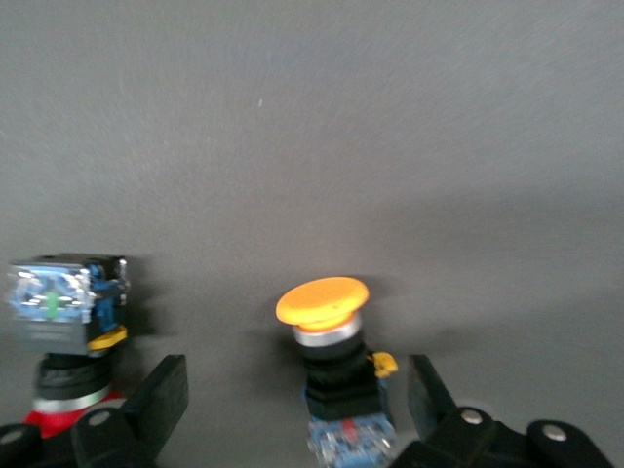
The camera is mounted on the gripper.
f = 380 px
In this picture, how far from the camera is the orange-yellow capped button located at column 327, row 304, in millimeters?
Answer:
About 153 mm
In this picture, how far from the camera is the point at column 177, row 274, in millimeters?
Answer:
About 179 mm
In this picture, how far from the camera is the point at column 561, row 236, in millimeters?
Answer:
About 165 mm
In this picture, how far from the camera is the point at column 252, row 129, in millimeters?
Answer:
About 167 mm
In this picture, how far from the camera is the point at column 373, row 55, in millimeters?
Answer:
About 159 mm
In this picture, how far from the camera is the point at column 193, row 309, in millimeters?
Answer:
About 181 mm
